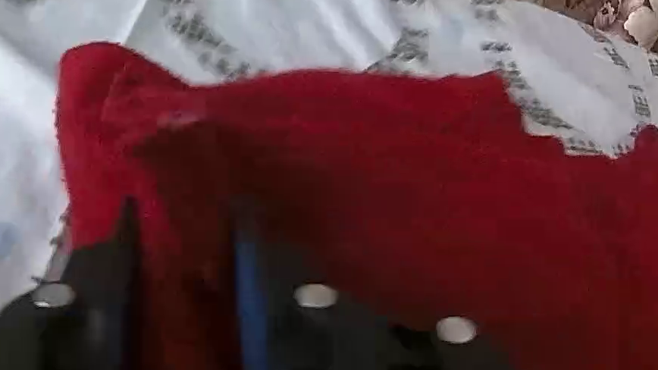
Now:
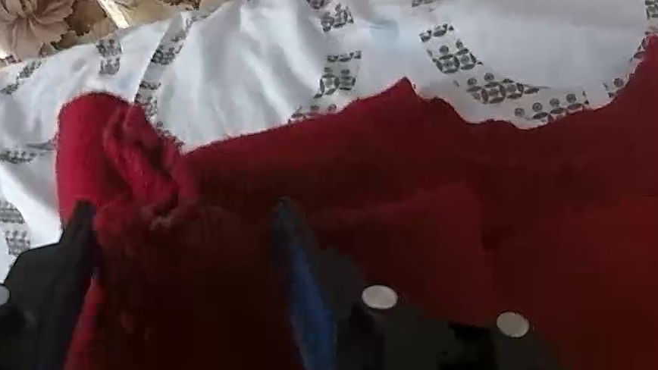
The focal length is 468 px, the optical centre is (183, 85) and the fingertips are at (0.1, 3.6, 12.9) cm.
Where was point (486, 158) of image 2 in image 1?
[540, 166]
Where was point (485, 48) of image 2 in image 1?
[536, 79]
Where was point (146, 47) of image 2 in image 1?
out of view
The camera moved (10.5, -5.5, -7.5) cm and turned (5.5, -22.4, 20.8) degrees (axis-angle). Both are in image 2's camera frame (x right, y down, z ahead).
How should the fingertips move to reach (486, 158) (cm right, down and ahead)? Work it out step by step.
Same point in image 1: (540, 166)
Lens distortion: too large to triangulate
Depth ≈ 15.8 cm
Right of the camera ≈ 12.2 cm
Down from the camera ≈ 2.9 cm
Offset = (right, down, depth) - fingertips = (12.2, 2.9, 15.8) - (0.1, 3.6, 12.9) = (12.1, -0.7, 2.9) cm
Between the fingers? no
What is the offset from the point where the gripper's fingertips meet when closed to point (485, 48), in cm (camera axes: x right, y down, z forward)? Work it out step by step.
Same point in image 1: (536, 79)
Lens distortion: too large to triangulate
Depth ≈ 20.2 cm
Right of the camera ≈ 15.4 cm
Down from the camera ≈ -1.9 cm
Offset = (right, down, depth) - fingertips = (15.4, -1.9, 20.2) - (0.1, 3.6, 12.9) = (15.3, -5.5, 7.3) cm
Between the fingers? no
